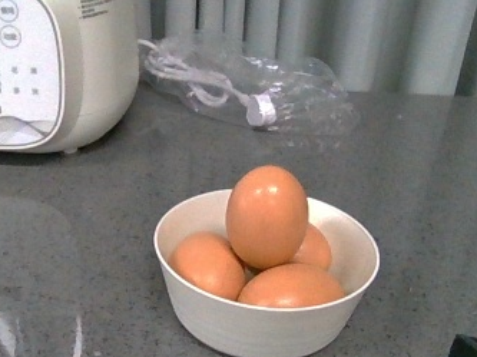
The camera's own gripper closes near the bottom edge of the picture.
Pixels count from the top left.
> Gripper needs to go left or right to reach the white bowl at pixel [249, 330]?
Right
> How far must the end effector move forward until its tips are level with the white bowl at pixel [249, 330]?
13.4 centimetres
> Relative to the gripper, is the white appliance at pixel [6, 33] on the left? Answer yes or no.
Yes
